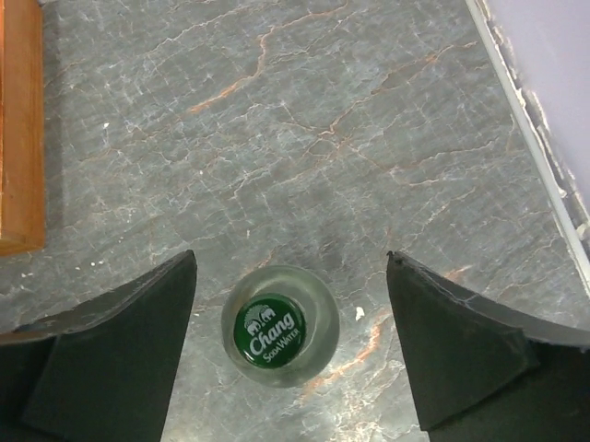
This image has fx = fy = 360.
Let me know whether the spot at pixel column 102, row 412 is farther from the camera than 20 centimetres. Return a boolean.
false
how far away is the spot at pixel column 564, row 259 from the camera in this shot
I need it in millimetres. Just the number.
295
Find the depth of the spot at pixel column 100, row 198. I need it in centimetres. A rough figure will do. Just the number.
32
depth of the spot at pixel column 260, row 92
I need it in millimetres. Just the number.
342
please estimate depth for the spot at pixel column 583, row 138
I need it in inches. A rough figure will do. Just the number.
13
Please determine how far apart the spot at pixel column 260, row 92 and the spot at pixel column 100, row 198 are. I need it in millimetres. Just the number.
176
